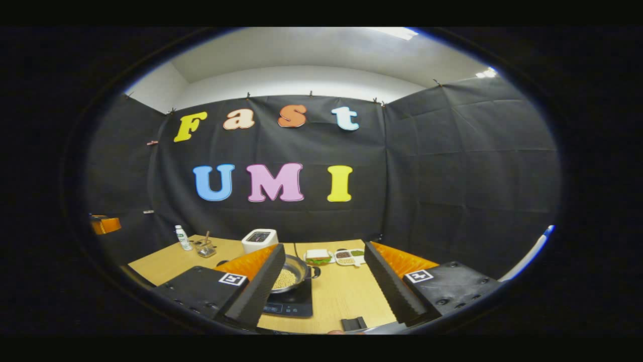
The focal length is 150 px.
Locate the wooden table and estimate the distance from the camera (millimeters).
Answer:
(346, 294), 375 millimeters

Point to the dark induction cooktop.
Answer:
(294, 304)

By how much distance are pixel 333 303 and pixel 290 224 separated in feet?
2.21

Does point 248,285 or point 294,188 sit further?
point 294,188

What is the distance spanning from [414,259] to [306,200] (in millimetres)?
867

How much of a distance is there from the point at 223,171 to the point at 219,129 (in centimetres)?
36.5

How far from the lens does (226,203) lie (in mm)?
863

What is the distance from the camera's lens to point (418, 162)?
75.0 centimetres

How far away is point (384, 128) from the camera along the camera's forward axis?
970mm

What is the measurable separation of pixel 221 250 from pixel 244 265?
84.8cm

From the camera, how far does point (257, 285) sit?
0.07 metres

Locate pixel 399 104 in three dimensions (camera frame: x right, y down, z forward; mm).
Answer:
(550, -707, 768)

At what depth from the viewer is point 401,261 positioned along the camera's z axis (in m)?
0.09

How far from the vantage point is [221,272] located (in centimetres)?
6.6

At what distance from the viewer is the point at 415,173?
2.556ft

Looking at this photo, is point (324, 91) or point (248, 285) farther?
point (324, 91)

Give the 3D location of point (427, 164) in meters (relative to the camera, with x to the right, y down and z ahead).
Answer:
(0.606, -0.185, 0.694)

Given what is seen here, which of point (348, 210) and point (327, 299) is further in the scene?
point (348, 210)

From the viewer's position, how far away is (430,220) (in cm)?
68.5

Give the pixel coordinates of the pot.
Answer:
(290, 274)

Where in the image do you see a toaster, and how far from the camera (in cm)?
[259,240], 60.7 cm
